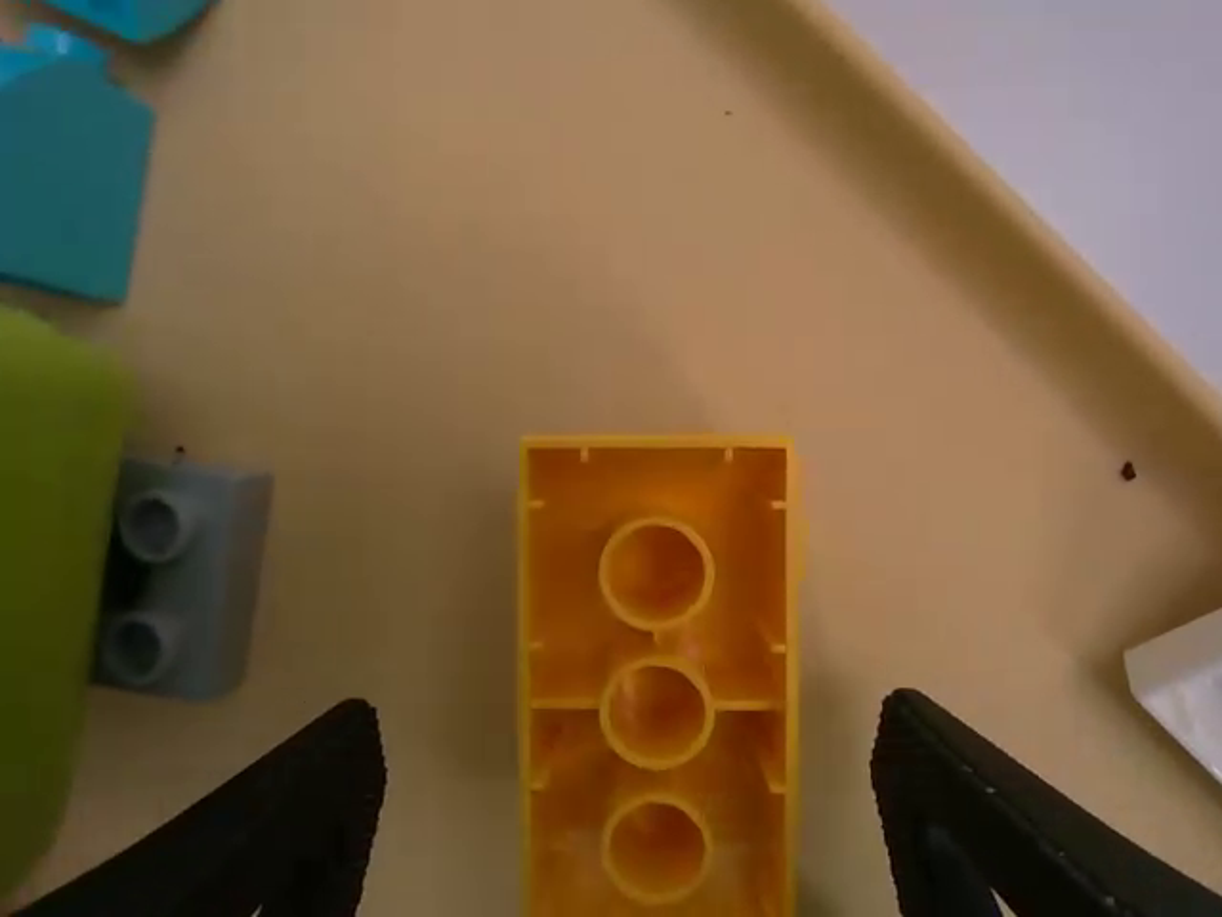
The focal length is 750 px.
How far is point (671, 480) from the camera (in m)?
0.09
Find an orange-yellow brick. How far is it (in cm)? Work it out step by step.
Location: (657, 572)
Edges: (520, 677), (797, 677)
Size in the image = 797 - 520 = 277 px
Real size ≈ 3.2 cm
Depth = focal length * real size / size in the image = 750 * 3.2 / 277 = 8.7 cm
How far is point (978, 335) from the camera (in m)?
0.10
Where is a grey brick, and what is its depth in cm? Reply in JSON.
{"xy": [205, 572], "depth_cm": 10.4}
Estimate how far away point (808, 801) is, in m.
0.11
